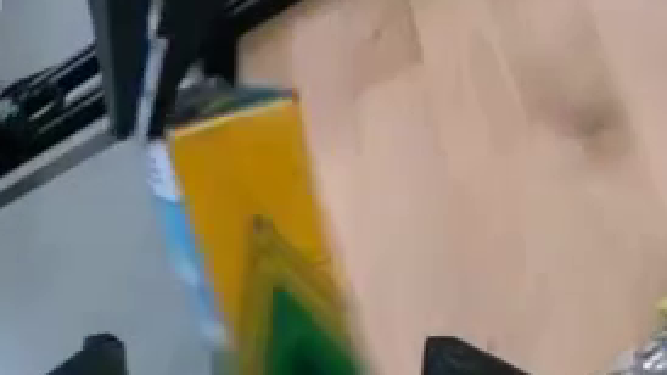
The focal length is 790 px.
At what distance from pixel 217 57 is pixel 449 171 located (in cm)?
22.9

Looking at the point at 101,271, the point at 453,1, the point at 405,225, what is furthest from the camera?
the point at 101,271

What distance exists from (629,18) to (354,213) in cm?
17.5

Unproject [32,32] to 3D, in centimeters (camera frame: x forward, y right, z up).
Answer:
(265.5, -104.4, 54.0)

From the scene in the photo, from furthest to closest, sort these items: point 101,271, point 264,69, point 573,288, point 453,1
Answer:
point 101,271 > point 264,69 > point 453,1 > point 573,288

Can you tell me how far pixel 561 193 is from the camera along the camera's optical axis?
1.350ft

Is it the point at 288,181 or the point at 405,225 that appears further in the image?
the point at 405,225

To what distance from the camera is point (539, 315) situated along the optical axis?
1.275 ft

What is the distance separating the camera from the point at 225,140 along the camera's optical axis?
149 mm

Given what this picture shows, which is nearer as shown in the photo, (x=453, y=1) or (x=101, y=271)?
(x=453, y=1)

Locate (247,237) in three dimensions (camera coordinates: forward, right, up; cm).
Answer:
(15.2, -1.7, -1.0)

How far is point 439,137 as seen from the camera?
1.533 feet

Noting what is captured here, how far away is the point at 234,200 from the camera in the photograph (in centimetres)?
15.0

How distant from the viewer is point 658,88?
0.411m

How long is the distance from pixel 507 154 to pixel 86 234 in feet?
5.685

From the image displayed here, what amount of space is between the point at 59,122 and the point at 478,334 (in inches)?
17.23

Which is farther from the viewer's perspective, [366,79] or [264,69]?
[264,69]

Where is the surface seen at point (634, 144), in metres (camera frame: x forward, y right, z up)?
(0.404, 0.140, 0.019)

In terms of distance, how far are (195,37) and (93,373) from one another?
0.084 meters

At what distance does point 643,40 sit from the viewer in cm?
42.7

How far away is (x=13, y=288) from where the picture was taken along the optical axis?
2.075 meters

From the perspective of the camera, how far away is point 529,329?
388mm

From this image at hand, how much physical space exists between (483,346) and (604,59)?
0.527ft
